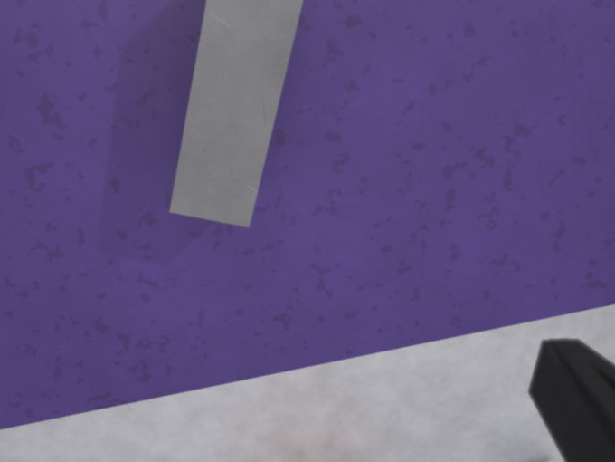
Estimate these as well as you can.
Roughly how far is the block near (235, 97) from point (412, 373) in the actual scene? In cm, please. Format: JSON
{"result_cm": 99.8}
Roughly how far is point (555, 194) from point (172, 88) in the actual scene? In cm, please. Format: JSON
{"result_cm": 21.0}
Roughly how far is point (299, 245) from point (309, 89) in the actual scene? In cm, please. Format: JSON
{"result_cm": 8.5}
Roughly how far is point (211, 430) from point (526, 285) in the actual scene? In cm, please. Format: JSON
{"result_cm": 95.8}
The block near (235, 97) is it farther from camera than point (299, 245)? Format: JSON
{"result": false}
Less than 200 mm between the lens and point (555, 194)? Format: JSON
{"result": false}
